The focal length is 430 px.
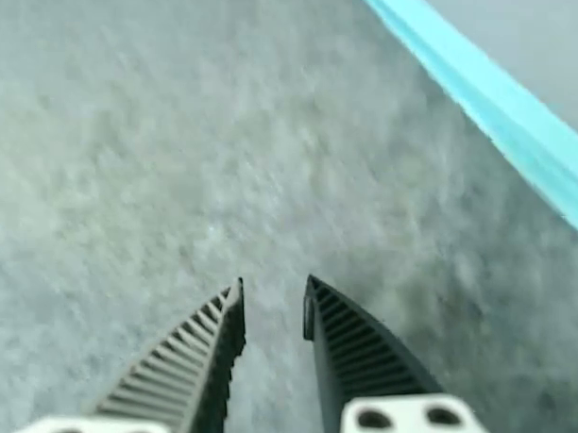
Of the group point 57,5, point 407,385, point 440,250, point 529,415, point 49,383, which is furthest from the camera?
point 57,5

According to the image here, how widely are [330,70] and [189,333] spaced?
0.145 m

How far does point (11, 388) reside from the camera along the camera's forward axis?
7.43 inches

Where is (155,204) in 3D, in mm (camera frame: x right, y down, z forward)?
(-63, -6, 202)

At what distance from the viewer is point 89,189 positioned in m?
0.216

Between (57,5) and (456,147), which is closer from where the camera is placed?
(456,147)

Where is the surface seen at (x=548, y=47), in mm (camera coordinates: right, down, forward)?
(106, -69, 174)

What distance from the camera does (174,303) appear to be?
0.594ft

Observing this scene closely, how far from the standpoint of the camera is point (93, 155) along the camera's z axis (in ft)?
0.732

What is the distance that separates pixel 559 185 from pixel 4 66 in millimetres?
311

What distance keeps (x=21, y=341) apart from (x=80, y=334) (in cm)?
3.2

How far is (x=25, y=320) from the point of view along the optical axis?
0.653 feet

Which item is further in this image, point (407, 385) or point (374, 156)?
point (374, 156)

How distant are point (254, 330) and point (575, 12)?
0.608 ft

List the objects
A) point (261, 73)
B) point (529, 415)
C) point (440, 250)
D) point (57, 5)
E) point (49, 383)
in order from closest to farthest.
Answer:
point (529, 415) → point (440, 250) → point (49, 383) → point (261, 73) → point (57, 5)

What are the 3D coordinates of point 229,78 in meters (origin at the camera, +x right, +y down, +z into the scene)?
(-0.030, -0.070, 0.217)

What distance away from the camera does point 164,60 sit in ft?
0.768

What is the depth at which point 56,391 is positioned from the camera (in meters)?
0.182

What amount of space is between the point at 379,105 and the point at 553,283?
0.097 meters

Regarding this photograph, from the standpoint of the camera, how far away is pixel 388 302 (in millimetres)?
157

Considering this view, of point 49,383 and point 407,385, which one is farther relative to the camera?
point 49,383

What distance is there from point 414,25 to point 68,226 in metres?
0.188

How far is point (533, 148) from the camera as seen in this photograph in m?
0.155
